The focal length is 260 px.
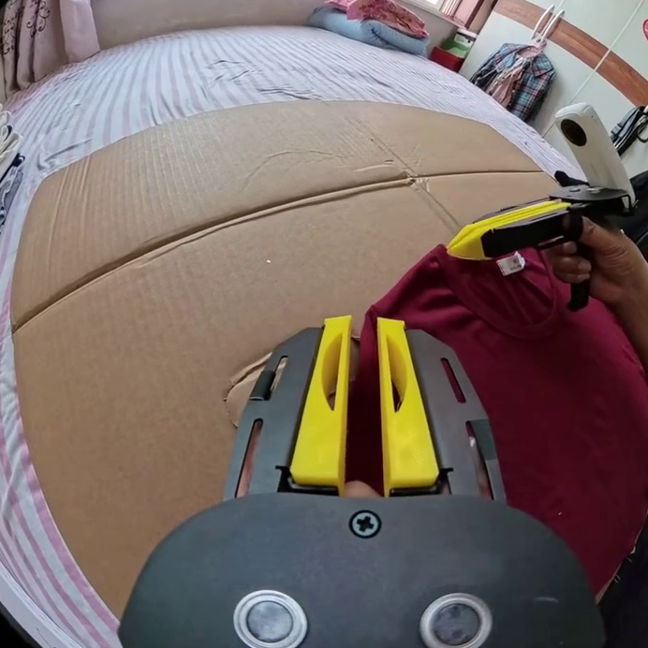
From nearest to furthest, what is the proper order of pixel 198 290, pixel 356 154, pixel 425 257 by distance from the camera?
pixel 198 290, pixel 425 257, pixel 356 154

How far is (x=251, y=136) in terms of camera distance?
0.362m

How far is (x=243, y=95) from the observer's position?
0.491 meters

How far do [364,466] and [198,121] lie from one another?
0.569 m

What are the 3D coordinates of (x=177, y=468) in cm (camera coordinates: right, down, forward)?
(-11.9, 11.3, 17.6)

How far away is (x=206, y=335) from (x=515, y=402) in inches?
12.96

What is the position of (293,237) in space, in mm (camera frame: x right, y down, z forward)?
(-36, -98, 290)

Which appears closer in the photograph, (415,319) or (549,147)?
(415,319)

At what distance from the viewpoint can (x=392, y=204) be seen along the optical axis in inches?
13.71

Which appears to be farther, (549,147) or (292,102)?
(549,147)

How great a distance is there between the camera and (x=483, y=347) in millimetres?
262

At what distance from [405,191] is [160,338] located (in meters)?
0.384

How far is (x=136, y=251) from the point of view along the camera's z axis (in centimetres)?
24.7

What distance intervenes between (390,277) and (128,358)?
28.1 cm

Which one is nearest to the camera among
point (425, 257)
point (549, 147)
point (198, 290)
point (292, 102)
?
point (198, 290)

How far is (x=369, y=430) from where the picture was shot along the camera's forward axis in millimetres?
207

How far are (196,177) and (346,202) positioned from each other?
8.24 inches

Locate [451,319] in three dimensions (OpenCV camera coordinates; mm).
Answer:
(141, -5, 270)

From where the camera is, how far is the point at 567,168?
877mm

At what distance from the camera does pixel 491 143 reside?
0.607 metres

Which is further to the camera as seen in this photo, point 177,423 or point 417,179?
point 417,179

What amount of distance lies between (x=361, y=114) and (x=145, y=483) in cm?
69.7

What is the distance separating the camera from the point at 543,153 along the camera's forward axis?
0.867 metres
